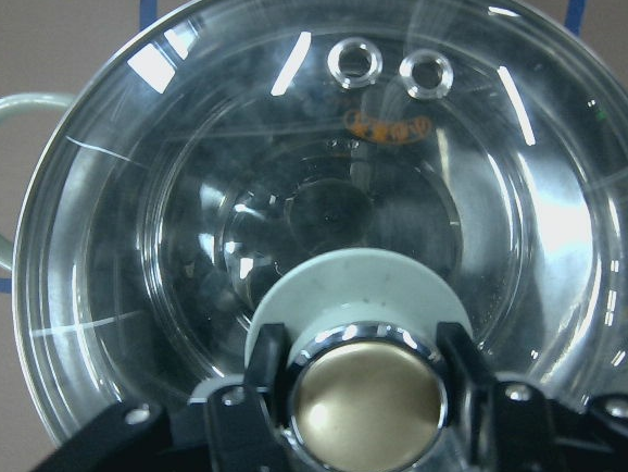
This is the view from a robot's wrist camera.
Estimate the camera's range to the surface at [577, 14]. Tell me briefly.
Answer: The camera depth at the surface at [577, 14] is 28.1cm.
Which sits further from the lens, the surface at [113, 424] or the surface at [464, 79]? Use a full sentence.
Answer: Of the two, the surface at [464, 79] and the surface at [113, 424], the farther is the surface at [464, 79].
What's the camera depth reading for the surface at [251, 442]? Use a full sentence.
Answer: The distance from the camera to the surface at [251, 442] is 9.1cm.
